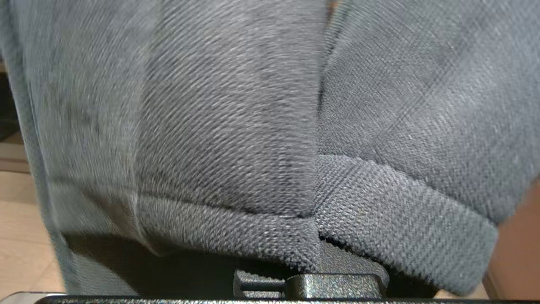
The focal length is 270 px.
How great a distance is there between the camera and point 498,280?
0.686 m

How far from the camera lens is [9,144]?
1017mm

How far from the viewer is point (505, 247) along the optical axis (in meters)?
0.673

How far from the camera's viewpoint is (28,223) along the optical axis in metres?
0.850

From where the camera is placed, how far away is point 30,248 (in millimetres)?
787

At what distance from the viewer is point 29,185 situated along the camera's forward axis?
3.181 feet

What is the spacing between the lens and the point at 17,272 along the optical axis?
0.733 metres

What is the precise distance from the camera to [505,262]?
67.2cm
